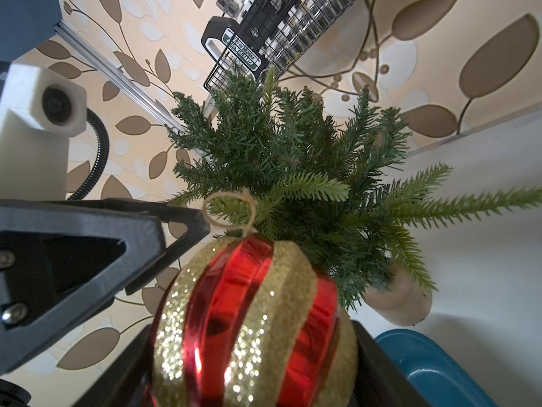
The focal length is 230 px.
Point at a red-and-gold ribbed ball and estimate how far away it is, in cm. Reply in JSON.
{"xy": [255, 340], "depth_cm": 6.2}
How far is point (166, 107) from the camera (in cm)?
87.0
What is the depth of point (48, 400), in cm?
63.1
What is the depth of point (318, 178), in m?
0.181
